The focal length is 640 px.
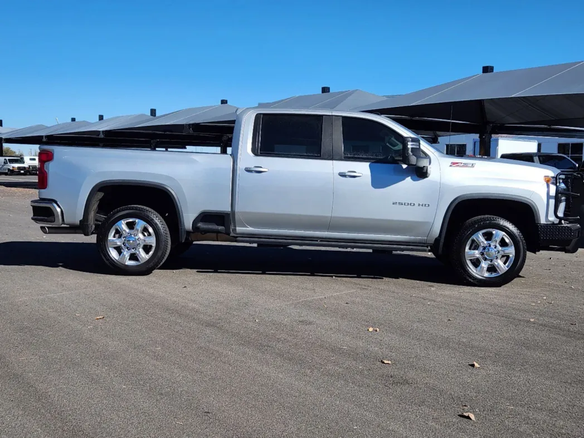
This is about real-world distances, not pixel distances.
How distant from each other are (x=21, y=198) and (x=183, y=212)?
1820cm

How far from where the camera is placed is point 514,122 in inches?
768

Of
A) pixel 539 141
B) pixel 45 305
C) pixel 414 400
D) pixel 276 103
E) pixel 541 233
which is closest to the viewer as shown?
pixel 414 400

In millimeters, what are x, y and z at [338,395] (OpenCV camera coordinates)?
(285, 1085, 3908)

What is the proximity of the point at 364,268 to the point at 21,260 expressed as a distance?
182 inches

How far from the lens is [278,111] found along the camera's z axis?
24.9ft

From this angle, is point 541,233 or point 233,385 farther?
point 541,233

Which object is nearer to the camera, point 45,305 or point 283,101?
point 45,305

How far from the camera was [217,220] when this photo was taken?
751 cm

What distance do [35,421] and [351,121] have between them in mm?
5111

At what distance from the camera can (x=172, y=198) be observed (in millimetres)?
7430

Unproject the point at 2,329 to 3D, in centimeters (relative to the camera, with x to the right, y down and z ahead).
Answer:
(-235, 90, 518)

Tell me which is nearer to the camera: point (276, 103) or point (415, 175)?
point (415, 175)

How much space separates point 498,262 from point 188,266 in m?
3.92

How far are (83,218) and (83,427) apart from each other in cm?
448

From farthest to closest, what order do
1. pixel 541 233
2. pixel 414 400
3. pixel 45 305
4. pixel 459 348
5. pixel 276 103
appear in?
pixel 276 103
pixel 541 233
pixel 45 305
pixel 459 348
pixel 414 400

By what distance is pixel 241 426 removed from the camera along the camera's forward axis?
3445mm

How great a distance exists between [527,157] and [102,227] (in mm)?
17671

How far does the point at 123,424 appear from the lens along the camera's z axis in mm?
3434

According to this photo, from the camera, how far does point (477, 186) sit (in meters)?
7.29

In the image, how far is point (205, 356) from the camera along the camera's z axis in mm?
4602

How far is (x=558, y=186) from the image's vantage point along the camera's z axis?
290 inches

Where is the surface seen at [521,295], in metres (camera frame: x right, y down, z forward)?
(2.55, 0.84, 7.07)
